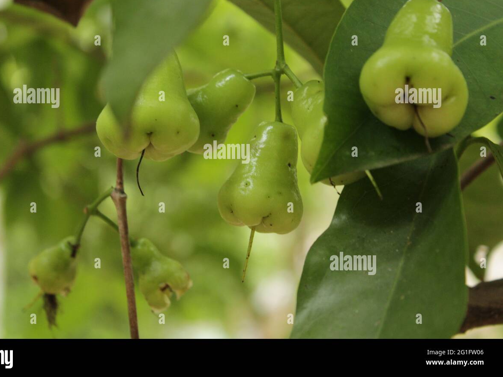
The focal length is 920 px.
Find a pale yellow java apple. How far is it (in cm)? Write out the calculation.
Location: (154, 118)
Opposite edges: (118, 157), (184, 86)
Apparent span = √((184 - 118)² + (157 - 86)²) = 97 px
Actual span ≈ 3.9 cm
Depth = focal length · actual span / apparent span = 920 · 3.9 / 97 = 37.0 cm
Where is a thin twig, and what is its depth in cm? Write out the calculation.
Location: (126, 248)
Opposite edges: (117, 158), (134, 337)
Apparent span = √((134 - 117)² + (337 - 158)²) = 180 px
Actual span ≈ 8.0 cm
Depth = focal length · actual span / apparent span = 920 · 8.0 / 180 = 40.9 cm
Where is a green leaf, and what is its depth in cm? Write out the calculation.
Location: (399, 258)
Opposite edges: (333, 337), (455, 160)
Apparent span = √((455 - 333)² + (337 - 160)²) = 215 px
Actual span ≈ 8.7 cm
Depth = focal length · actual span / apparent span = 920 · 8.7 / 215 = 37.2 cm
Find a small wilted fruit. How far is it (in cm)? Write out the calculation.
Location: (158, 275)
Opposite edges: (136, 241), (177, 298)
Apparent span = √((177 - 136)² + (298 - 241)²) = 70 px
Actual span ≈ 3.6 cm
Depth = focal length · actual span / apparent span = 920 · 3.6 / 70 = 47.3 cm
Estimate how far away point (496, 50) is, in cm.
40.0
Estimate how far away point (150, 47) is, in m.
0.29
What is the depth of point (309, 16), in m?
0.47
